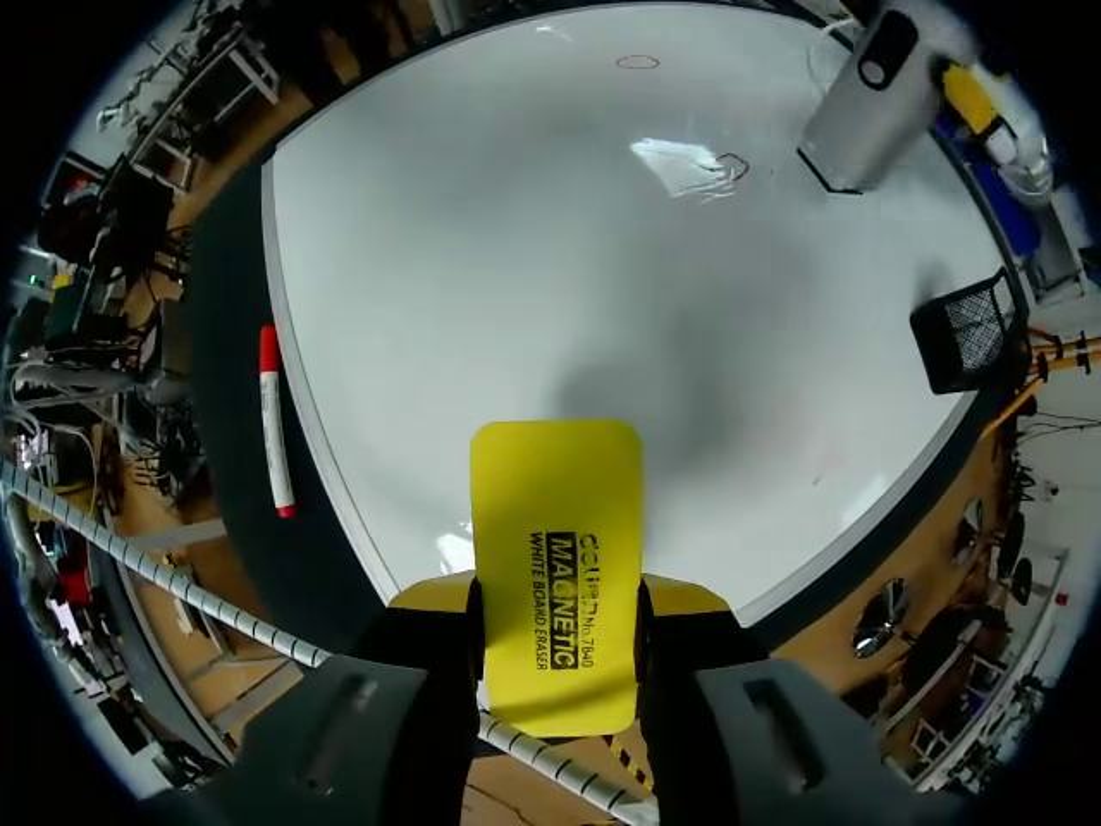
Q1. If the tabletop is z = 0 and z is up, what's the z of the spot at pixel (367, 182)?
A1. 0.0 centimetres.

